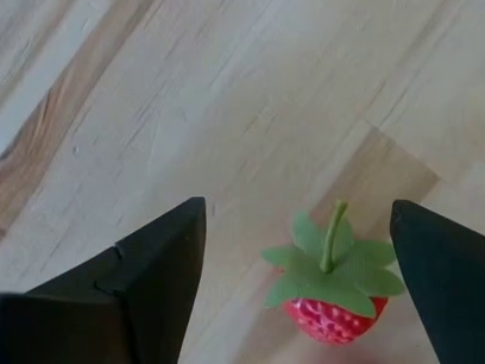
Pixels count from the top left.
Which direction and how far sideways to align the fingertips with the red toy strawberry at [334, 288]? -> About 1.3 centimeters to the right, I think.
